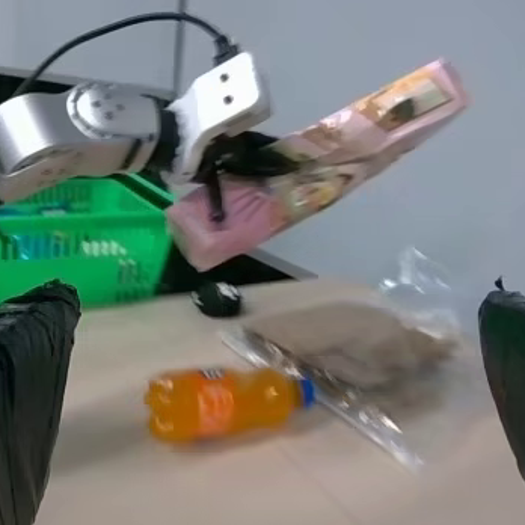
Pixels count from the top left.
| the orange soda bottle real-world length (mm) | 149 |
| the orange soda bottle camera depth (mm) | 485 |
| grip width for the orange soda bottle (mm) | 54 |
